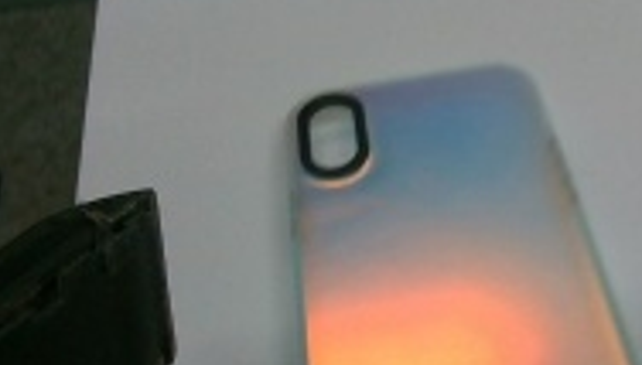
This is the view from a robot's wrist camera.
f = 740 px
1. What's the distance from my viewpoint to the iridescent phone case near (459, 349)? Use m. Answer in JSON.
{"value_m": 0.175}
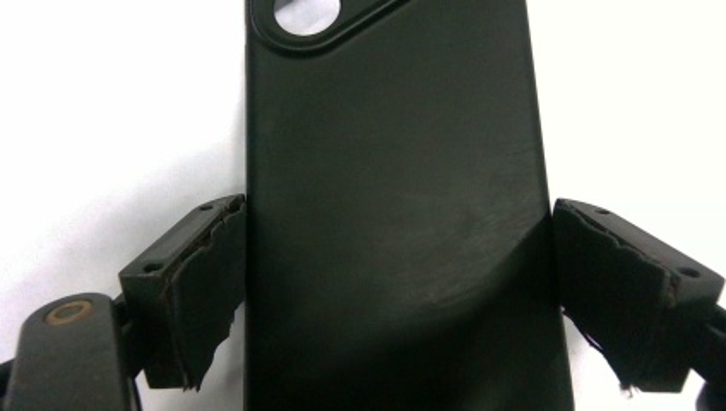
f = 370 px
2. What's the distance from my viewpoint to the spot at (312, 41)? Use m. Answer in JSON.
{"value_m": 0.095}
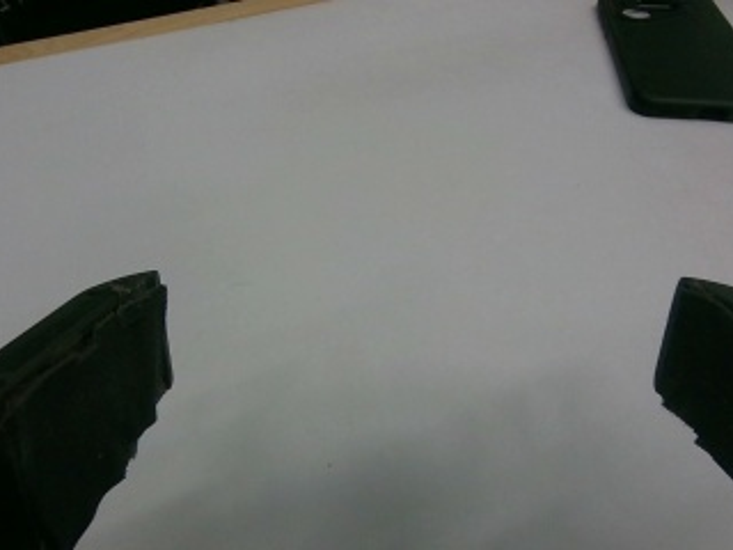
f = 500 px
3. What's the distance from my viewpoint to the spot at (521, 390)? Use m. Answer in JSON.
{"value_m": 0.163}
